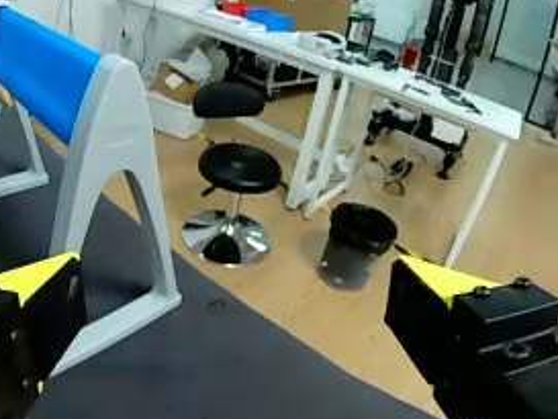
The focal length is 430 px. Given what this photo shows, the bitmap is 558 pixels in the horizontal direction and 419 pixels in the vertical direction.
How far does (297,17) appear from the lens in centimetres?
301.2

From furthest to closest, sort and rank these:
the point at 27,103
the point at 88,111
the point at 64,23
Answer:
the point at 64,23
the point at 27,103
the point at 88,111

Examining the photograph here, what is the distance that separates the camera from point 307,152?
194.7cm

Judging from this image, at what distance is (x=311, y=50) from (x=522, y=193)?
209.8 centimetres

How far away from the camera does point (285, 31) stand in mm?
2101

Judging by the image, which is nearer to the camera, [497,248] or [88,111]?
[88,111]

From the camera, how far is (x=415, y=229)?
221.1 centimetres

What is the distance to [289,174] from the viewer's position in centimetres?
242.3

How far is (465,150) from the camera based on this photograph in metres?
3.378

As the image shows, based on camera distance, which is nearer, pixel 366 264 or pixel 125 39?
pixel 366 264

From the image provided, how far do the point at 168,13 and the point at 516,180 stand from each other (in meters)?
2.771

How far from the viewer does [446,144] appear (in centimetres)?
285.1

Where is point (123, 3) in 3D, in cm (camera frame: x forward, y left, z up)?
(238.2, 99.0, 128.6)

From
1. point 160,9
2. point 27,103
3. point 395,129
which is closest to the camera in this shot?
point 27,103

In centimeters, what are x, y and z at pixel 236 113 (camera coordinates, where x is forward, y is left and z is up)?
(167.8, 17.0, 38.1)

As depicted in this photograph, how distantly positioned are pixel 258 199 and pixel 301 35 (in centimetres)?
82.4

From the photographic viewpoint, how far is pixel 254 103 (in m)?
1.692

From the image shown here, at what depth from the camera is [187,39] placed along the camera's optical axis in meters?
3.204

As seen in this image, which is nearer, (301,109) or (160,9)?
(160,9)

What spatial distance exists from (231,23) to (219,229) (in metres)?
0.976

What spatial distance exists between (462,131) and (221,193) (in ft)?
5.960

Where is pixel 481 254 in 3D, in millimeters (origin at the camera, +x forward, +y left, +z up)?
(2103, -1060, -282)

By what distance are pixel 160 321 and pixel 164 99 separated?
2.116 meters
